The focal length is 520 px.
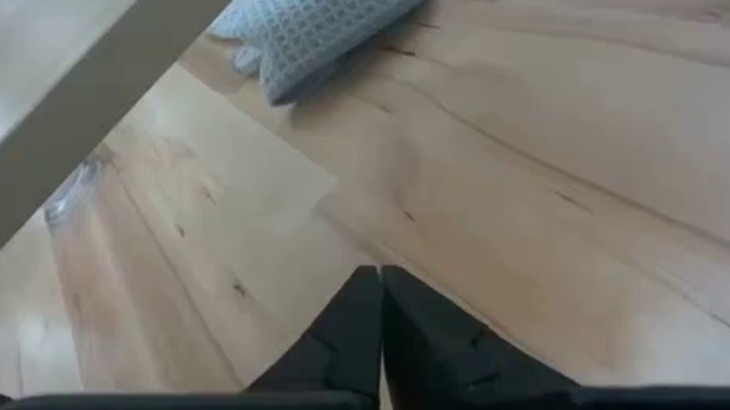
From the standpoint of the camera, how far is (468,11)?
11.09 inches

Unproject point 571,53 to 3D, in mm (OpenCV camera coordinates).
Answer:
(89, -66, 228)

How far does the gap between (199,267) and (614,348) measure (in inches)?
8.08

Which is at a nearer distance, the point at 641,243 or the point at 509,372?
the point at 509,372

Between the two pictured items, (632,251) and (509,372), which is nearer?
(509,372)

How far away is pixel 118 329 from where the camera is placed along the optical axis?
11.23 inches

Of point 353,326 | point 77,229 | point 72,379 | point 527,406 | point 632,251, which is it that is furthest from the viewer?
point 77,229

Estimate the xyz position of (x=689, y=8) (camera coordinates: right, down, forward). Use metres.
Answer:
(0.128, -0.078, 0.210)

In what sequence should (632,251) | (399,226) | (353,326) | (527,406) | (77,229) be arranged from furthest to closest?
1. (77,229)
2. (399,226)
3. (632,251)
4. (353,326)
5. (527,406)

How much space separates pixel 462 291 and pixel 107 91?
0.462ft

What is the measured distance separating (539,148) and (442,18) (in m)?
0.12

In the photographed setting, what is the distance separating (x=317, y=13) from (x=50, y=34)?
8.18 inches

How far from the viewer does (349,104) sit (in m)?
0.29

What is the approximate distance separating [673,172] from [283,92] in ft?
0.67

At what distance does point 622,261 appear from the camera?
16.9 centimetres

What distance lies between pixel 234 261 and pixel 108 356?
3.65 inches

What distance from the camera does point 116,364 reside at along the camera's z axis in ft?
0.88

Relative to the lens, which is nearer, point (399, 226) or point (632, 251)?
point (632, 251)

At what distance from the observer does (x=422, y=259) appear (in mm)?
208

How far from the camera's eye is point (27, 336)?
0.33m

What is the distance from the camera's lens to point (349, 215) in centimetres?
24.3

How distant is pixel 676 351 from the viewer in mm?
148

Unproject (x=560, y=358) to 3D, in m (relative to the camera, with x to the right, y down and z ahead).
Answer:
(0.059, 0.047, 0.162)
